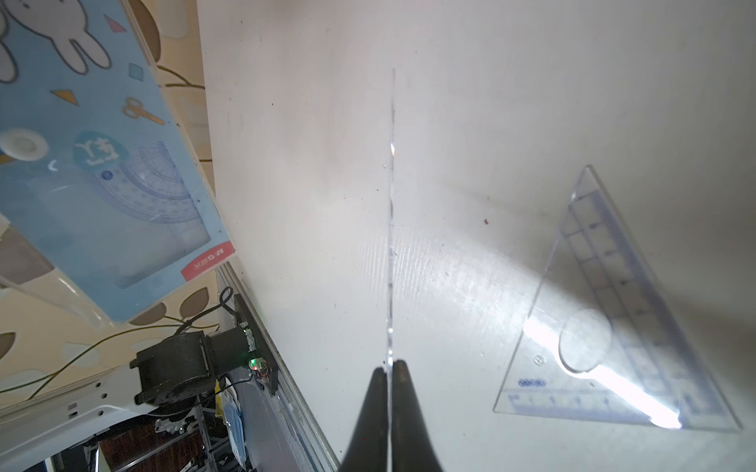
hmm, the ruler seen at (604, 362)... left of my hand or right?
Right.
